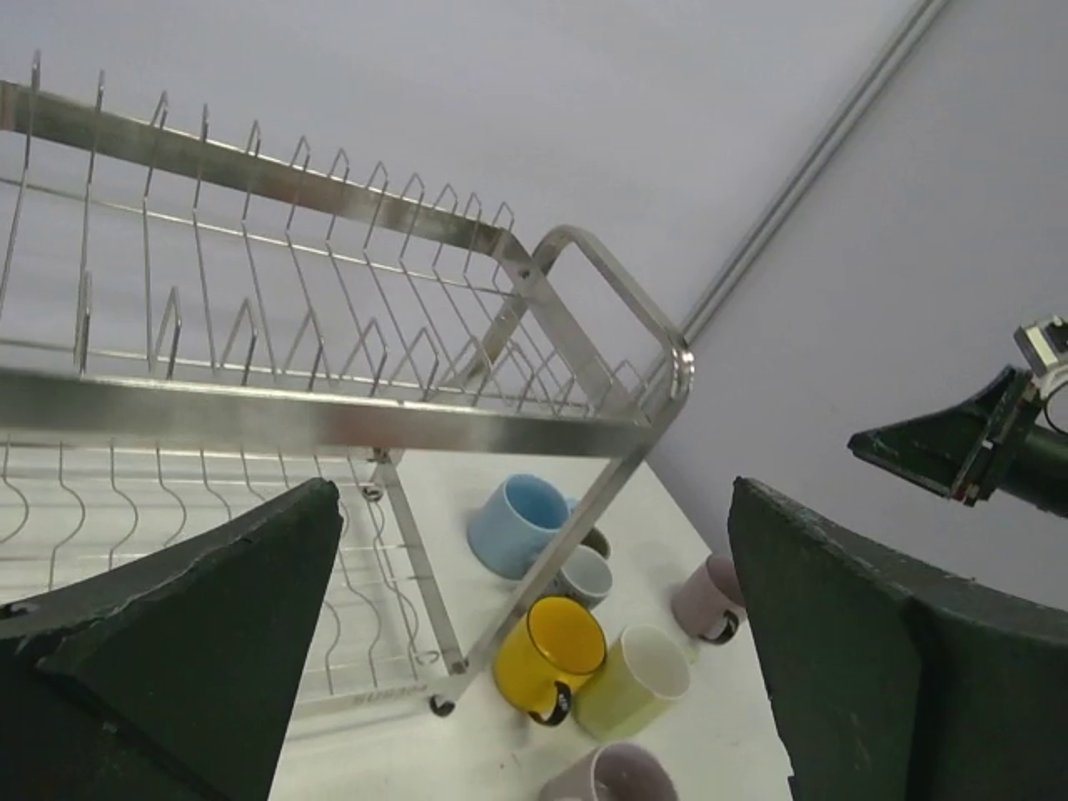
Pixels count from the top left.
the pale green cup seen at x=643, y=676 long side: 126 millimeters
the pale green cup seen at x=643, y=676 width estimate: 67 millimeters
